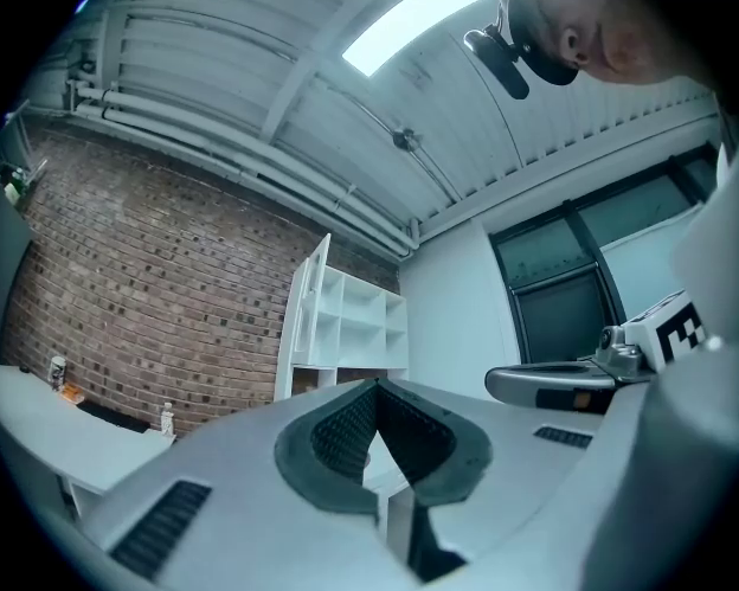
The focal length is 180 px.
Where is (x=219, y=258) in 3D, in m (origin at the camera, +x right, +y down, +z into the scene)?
(-0.965, -0.235, 0.947)

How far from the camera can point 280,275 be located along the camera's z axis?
1215 mm

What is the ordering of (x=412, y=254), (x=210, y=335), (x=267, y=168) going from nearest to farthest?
(x=210, y=335) < (x=267, y=168) < (x=412, y=254)

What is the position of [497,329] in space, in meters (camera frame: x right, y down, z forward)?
(0.995, 0.269, 1.198)

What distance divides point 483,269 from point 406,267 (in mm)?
922

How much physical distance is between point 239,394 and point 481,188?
2.56 m

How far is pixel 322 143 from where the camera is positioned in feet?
3.87

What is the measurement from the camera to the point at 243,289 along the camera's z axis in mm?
1017

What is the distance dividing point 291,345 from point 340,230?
1231 mm

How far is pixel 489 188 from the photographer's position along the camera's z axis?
1.38m

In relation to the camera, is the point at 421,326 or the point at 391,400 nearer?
the point at 391,400

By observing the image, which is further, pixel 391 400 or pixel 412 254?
pixel 412 254

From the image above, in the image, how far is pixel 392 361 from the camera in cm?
144.7

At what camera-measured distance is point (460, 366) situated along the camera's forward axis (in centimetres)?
134.6

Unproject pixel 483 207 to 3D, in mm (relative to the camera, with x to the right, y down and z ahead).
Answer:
(1095, -844, 1440)

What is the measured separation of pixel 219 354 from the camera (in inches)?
32.52

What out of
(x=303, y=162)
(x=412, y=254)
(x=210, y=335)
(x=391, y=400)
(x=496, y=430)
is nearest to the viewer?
(x=496, y=430)

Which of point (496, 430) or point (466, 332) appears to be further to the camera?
point (466, 332)

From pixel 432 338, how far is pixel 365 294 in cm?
76.7

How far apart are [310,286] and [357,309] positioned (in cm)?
61.1

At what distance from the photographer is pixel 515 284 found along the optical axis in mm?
1429

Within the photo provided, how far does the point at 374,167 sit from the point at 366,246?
0.81 m

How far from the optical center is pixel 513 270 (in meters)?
1.51
